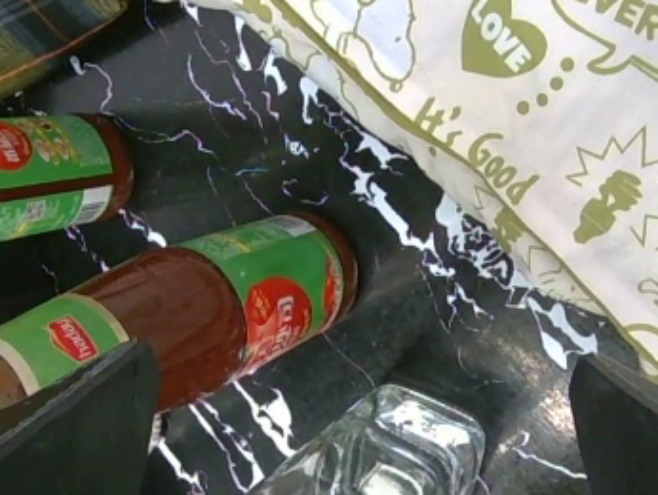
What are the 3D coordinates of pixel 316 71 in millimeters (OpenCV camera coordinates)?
(-5, -68, 292)

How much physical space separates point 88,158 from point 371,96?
15.3cm

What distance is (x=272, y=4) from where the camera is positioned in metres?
0.269

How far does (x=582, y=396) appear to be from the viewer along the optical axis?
14.0cm

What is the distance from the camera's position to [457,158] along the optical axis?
9.93 inches

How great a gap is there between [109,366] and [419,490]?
0.167 meters

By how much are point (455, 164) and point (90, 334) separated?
13.0 cm

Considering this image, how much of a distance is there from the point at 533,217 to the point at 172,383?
12.2cm

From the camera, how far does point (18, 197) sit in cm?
31.2

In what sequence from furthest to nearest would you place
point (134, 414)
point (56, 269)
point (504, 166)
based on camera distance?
point (56, 269) > point (504, 166) > point (134, 414)

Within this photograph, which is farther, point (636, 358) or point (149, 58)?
point (149, 58)

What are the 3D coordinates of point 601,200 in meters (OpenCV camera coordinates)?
(0.081, -0.014, 0.218)

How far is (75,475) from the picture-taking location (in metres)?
0.112

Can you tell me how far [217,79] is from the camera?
1.101 feet

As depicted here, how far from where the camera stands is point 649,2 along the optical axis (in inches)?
7.90

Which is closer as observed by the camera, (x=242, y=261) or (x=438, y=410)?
(x=242, y=261)

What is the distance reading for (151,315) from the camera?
221mm

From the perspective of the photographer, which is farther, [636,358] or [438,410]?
[438,410]

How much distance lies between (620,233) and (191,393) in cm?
14.1

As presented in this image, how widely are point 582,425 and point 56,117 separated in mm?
291

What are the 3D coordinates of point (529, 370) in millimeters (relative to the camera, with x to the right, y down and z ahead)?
(79, 48, 289)

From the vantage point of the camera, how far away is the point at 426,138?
24.9 cm

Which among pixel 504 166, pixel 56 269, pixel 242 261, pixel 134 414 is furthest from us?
pixel 56 269
